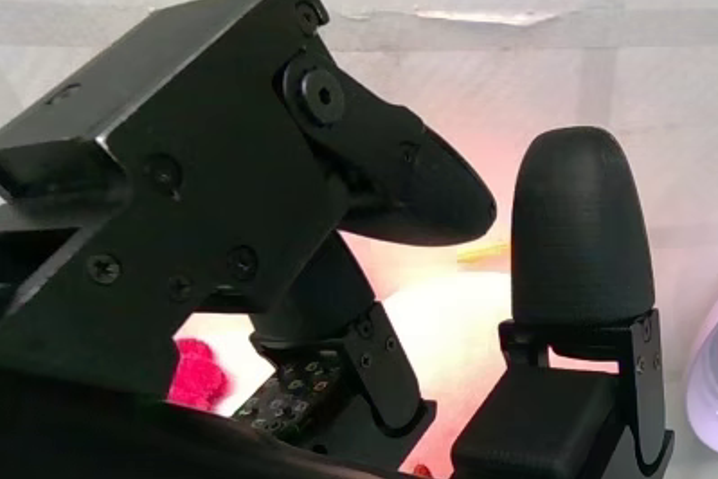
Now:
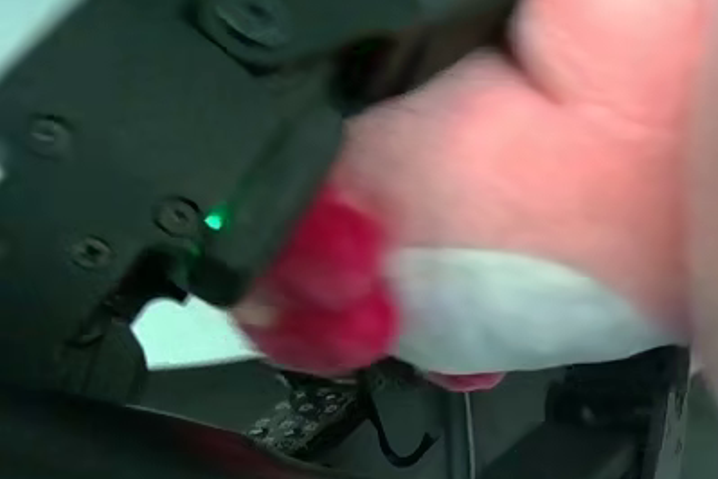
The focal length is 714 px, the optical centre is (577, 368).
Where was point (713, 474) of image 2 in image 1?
out of view
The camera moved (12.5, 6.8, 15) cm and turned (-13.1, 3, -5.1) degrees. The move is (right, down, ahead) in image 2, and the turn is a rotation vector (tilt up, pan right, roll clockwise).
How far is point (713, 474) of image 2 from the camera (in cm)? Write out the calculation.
Same point in image 1: out of view, so can't triangulate
Estimated depth ≈ 90.6 cm
